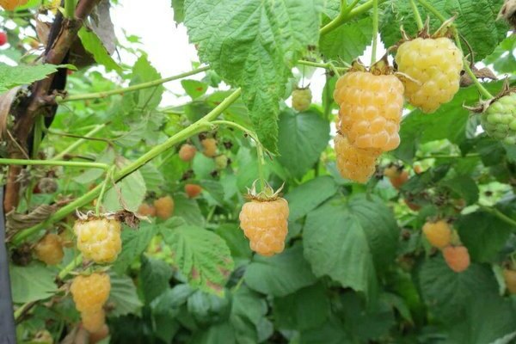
1. Estimate how far from the lens the ripe yellow raspberry located at <370, 109> is.
The scene depth at the ripe yellow raspberry located at <370, 109> is 26.0 centimeters.
2. the depth at the unripe pale berry located at <430, 71>?
Seen from the camera, the unripe pale berry located at <430, 71> lies at a depth of 26.0 centimeters.
3. The point at <101, 223> vs the point at <487, 116>, which is nearer the lens?
Between the point at <101, 223> and the point at <487, 116>, the lens is nearest to the point at <487, 116>.
4. Report the depth value at the point at <260, 38>.
The picture puts the point at <260, 38> at a depth of 26.0 centimeters.
5. Please estimate how far the ripe yellow raspberry located at <370, 109> lies from the unripe pale berry located at <430, 71>.
distance from the ripe yellow raspberry located at <370, 109> to the unripe pale berry located at <430, 71> is roughly 2.2 centimeters
6. How far are the point at <101, 223> and the point at <260, 38> from each other?
The point at <101, 223> and the point at <260, 38> sit about 11.6 centimeters from each other.
